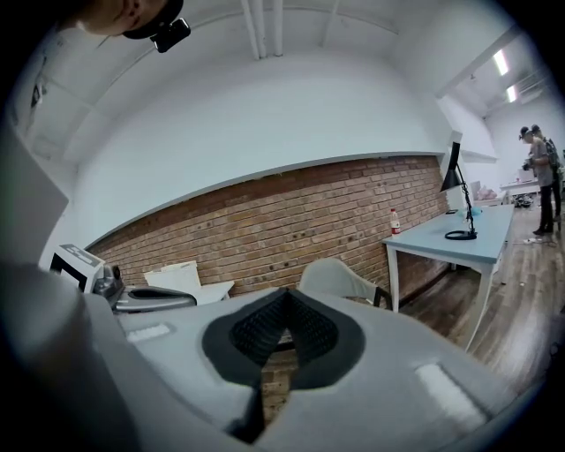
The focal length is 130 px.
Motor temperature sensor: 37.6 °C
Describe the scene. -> This is a wide, fisheye view of an indoor room with white upper walls, a brick lower wall and a wood-look floor. A light blue table on the right holds a lamp and a bottle, with a pale chair near it. People stand in the background at the far right, and gripper jaws fill the bottom of the view.
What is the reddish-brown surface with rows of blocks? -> A brick wall.
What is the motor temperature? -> 37.6 °C
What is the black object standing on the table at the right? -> It is a black desk lamp.
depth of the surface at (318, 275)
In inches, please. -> 30
